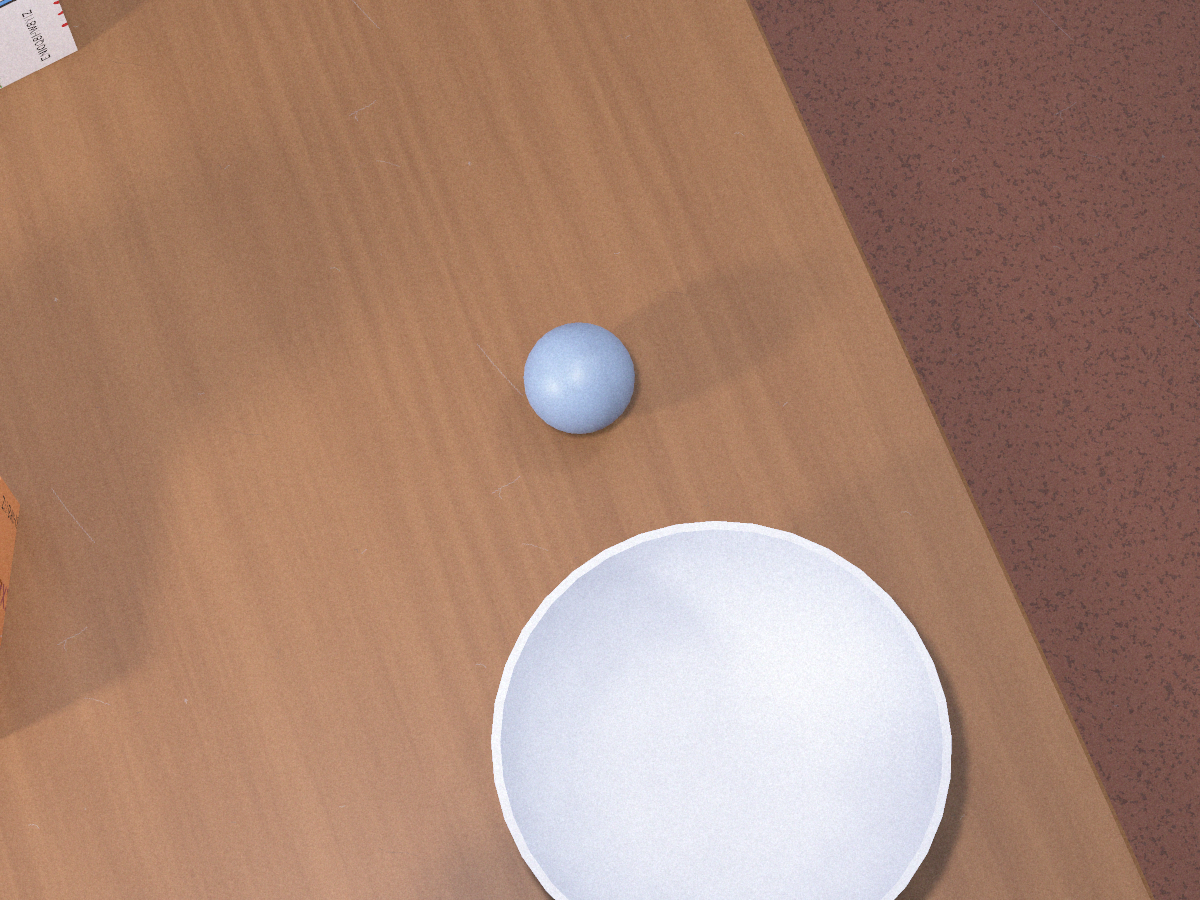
1. I need the actual distance from the bowl at (721, 725) to point (663, 800), not the on-screen one. No need to be exact.
3 cm
2. How far is point (619, 794) away from the ball at (579, 378)? No need to be exact.
14 cm
3. Measure how far point (827, 612) and point (740, 403) are from each other. No need to be exact.
9 cm
4. If I'm looking through this camera, how far away is the bowl at (721, 725)? No need to be exact.
83 cm
